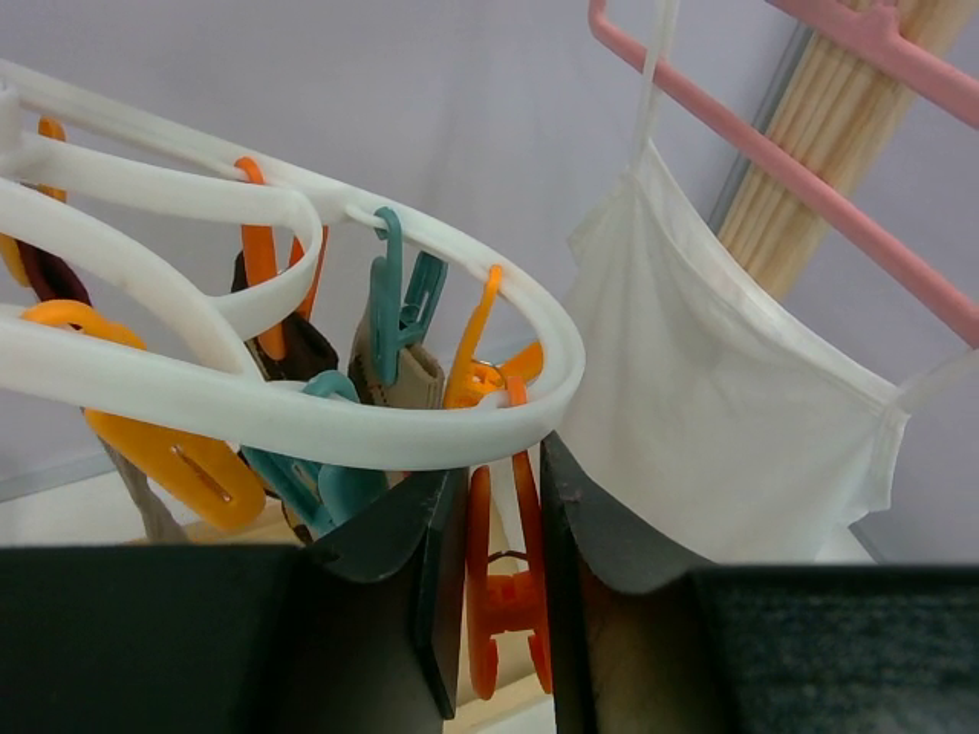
In this photo, the way the teal clip seen at (389, 329) must go, left or right, to reach the white garment seen at (731, 427) is right.
Distance to the camera of the white garment seen at (731, 427), compared with the teal clip seen at (389, 329): farther.
